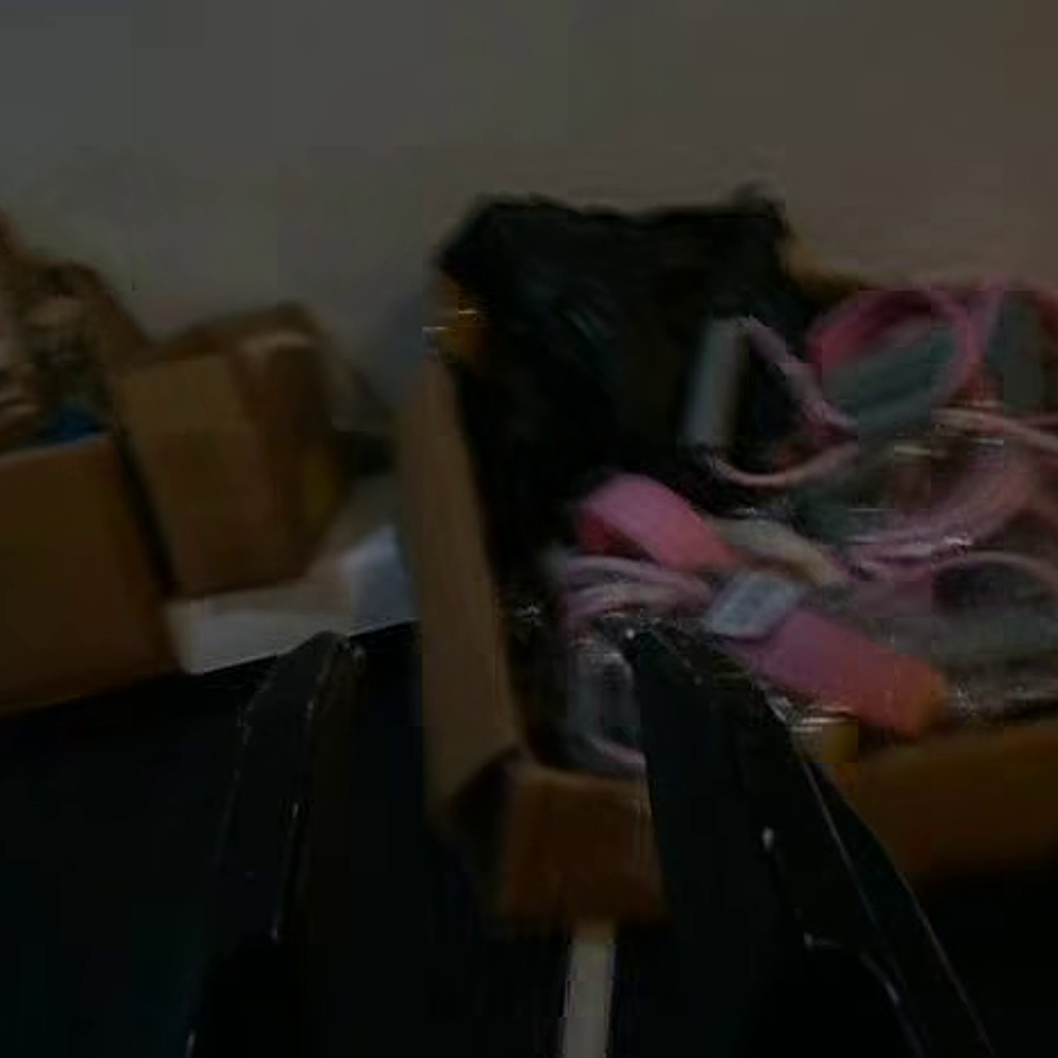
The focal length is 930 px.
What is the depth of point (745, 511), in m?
0.632
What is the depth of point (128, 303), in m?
0.903
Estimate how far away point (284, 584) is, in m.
0.833
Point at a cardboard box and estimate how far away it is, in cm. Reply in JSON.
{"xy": [223, 409], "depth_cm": 74.7}
